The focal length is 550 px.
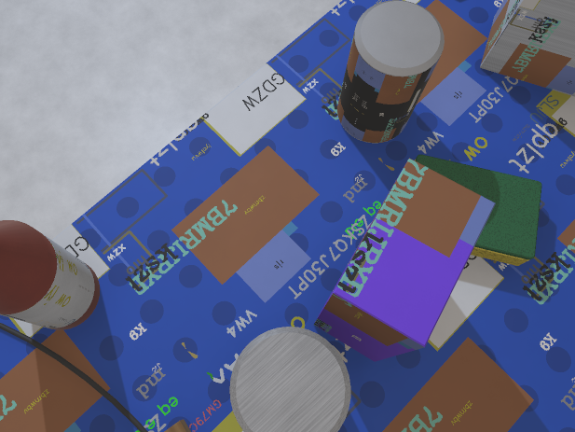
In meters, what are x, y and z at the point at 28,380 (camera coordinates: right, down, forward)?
(-0.207, 0.131, 0.440)

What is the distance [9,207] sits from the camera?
3.717 ft

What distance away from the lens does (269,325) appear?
45.8 centimetres

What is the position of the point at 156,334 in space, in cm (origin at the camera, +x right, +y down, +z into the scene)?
(-10.8, 9.7, 45.3)

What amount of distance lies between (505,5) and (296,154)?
0.782 feet

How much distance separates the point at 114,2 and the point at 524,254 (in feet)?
3.83

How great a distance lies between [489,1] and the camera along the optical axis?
559 mm

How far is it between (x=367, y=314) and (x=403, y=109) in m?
0.20

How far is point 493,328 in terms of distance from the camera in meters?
0.46

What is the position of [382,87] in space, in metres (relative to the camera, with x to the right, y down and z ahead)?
(0.071, -0.096, 0.414)

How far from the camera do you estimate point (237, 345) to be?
0.45m

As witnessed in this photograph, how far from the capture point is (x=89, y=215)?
0.48 m

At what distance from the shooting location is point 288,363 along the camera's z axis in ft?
1.12

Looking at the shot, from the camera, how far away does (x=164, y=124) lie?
119.9 centimetres

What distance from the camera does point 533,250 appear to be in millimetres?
452
